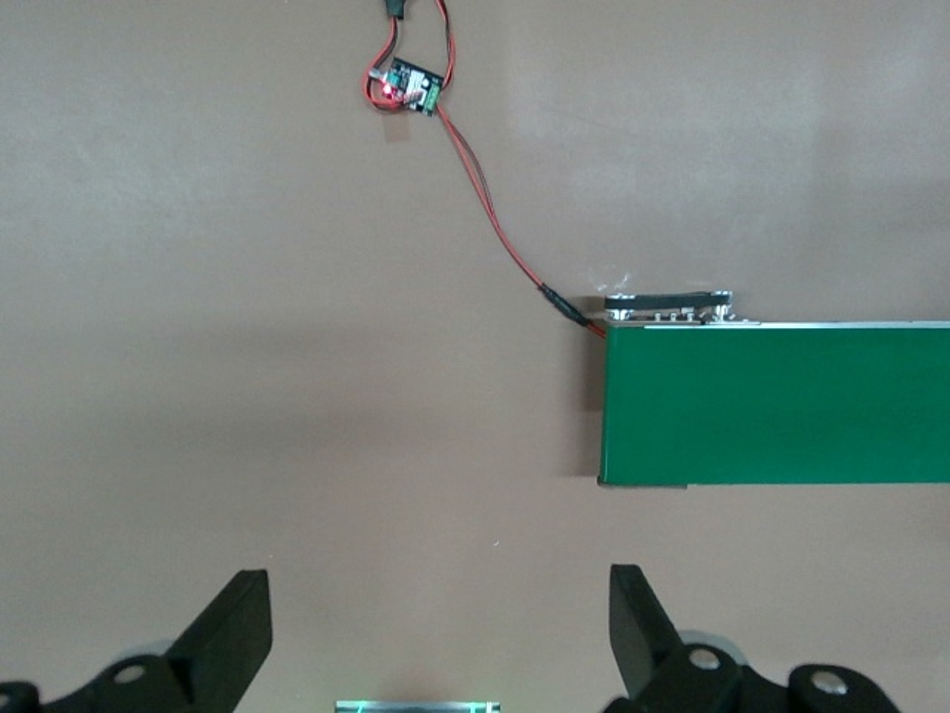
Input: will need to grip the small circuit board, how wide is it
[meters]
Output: 0.033 meters
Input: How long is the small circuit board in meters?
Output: 0.050 meters
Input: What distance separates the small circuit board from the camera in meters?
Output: 0.511 meters
